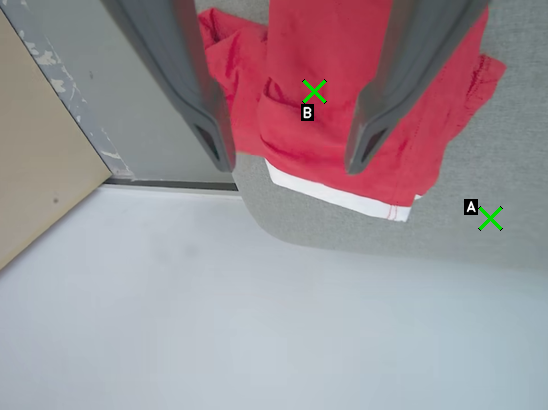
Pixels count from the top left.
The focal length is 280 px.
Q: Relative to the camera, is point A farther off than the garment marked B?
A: yes
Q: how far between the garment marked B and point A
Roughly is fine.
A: 235 millimetres
